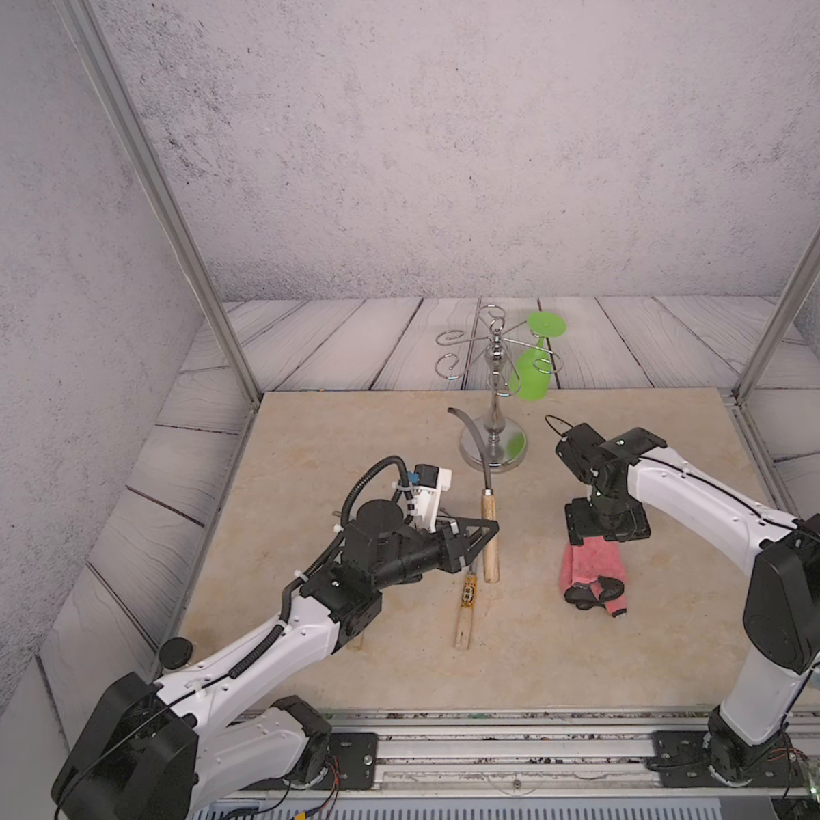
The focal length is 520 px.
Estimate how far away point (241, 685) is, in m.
0.47
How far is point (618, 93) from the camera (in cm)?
80.1
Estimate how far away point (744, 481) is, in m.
1.08
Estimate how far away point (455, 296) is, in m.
1.09
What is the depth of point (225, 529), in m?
1.01
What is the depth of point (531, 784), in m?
0.74
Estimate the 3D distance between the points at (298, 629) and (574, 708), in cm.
49.2
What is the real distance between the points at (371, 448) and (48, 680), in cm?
63.8
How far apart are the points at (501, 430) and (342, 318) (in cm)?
42.0
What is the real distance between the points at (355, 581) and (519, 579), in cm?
38.4
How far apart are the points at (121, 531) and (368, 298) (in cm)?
61.5
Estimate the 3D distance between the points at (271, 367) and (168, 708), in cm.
89.6
